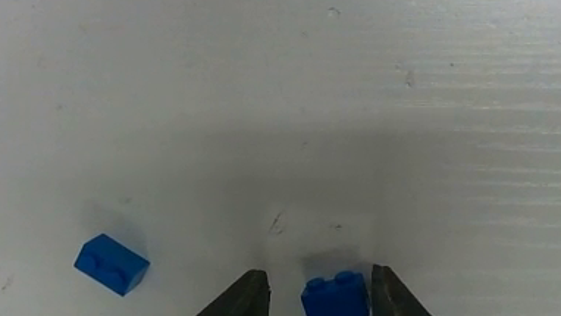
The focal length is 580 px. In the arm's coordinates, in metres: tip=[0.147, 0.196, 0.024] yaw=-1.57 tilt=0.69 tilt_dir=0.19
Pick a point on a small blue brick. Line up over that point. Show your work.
Small blue brick: pixel (106, 260)
Going straight down, the gripper lands at: (318, 280)
Offset right in the picture ≈ -0.056 m
Offset up in the picture ≈ 0.005 m
Picture right, in the arm's axes = (cos(yaw), sin(yaw)) = (cos(-1.57), sin(-1.57)) = (0.001, -1.000)
Picture up, in the arm's axes = (-sin(yaw), cos(yaw)) = (1.000, 0.001)
Move = offset right * picture right + offset up * picture up = -0.056 * (0.001, -1.000) + 0.005 * (1.000, 0.001) = (0.005, 0.056) m
Target = tip + move = (0.147, 0.196) + (0.005, 0.056) = (0.152, 0.252) m
Length of the move = sqrt(0.005^2 + 0.056^2) = 0.056 m
Lined up before moving (within 0.02 m)? 0.056 >= 0.02, so no
